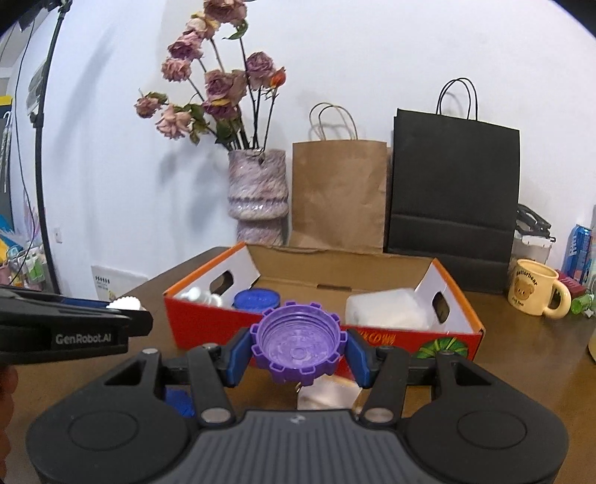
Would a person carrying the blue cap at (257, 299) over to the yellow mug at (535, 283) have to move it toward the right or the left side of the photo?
Right
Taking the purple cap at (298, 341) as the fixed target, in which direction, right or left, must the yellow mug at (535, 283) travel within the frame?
Left
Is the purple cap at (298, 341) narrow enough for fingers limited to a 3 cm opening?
No
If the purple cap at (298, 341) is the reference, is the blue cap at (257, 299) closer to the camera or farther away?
Farther
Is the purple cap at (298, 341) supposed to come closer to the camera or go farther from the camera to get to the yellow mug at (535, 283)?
Farther
